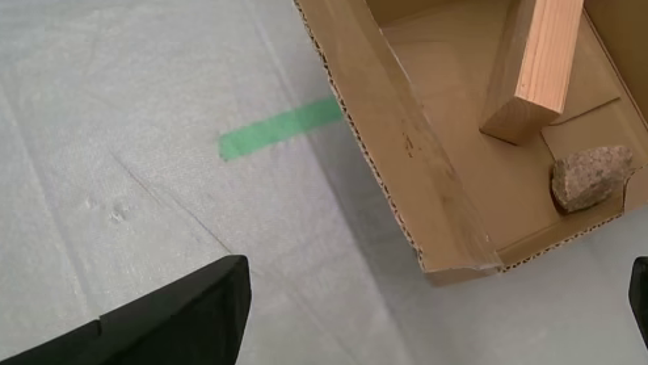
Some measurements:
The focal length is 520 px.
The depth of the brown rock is 38 cm.
